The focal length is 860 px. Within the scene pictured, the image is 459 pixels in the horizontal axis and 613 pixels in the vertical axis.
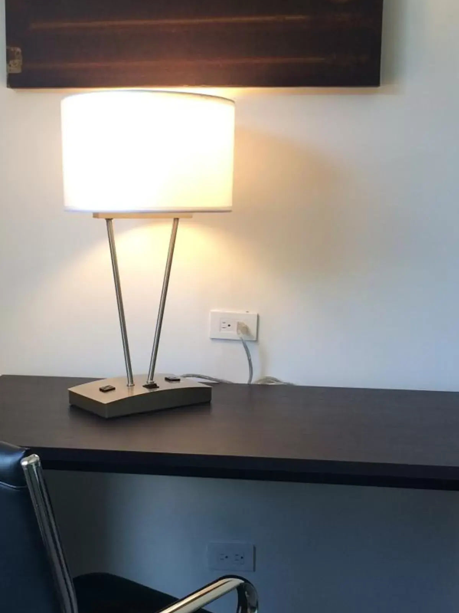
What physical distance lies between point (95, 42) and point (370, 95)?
25.6 inches

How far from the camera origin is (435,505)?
83.6 inches

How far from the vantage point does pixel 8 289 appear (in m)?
2.12

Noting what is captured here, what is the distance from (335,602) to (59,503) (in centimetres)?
75

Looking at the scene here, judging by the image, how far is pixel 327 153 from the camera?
79.9 inches

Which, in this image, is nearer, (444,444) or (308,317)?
(444,444)

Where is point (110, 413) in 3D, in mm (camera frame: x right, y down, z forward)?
(-250, 223, 1777)

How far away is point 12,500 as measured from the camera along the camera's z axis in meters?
1.10

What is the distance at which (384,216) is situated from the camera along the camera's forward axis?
6.68 feet

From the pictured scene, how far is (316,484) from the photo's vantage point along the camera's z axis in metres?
2.12

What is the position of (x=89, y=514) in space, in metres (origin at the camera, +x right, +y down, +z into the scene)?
(-0.36, 0.53, 2.18)

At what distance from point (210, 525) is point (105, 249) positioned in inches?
29.2

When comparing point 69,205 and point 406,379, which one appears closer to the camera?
point 69,205

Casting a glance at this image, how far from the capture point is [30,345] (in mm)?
2132

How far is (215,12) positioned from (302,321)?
2.45 feet

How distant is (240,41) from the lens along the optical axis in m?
1.98

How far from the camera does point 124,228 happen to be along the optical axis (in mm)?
2083

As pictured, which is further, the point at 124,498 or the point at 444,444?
the point at 124,498

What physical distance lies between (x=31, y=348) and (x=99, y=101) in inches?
28.4

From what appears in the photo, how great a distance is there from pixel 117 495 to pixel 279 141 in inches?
38.2

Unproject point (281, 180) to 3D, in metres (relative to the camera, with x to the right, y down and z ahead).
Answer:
(0.12, -0.30, 2.04)
